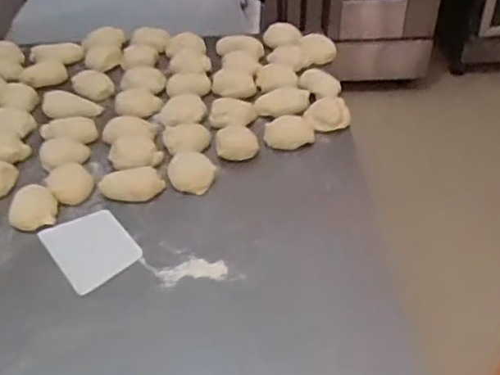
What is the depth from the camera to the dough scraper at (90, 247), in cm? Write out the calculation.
Opposite edges: (57, 266), (121, 224)
Physical span parallel to the image plane ≈ 9.8 cm
Span in pixels = sqrt((121 - 57)^2 + (266 - 224)^2) = 77 px
Focal length ≈ 620 px
Distance = focal length * physical span / span in pixels = 620 * 9.8 / 77 = 78.9 cm
